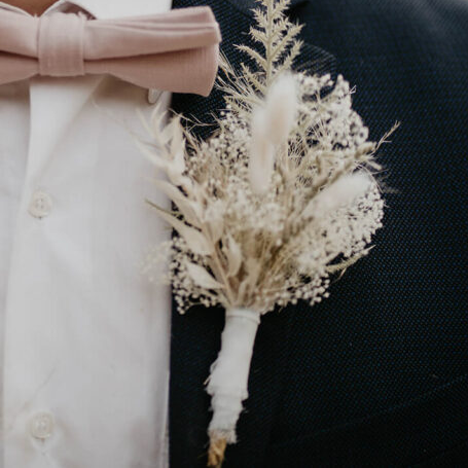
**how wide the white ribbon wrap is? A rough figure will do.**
14 mm.

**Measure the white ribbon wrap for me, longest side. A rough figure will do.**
47 mm.

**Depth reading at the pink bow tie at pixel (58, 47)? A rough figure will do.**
485 mm.

